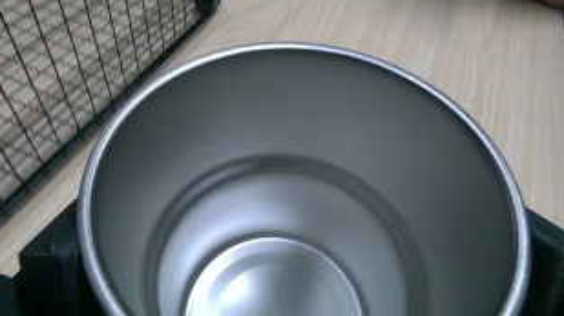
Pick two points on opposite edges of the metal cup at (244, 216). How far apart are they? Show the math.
Physical size: about 6.9 cm
Opposite edges: (79, 216), (524, 216)
Apparent size = 524 - 79 = 445 px
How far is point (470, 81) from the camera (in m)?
0.291
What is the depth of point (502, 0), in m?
0.371
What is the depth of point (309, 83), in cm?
8.8
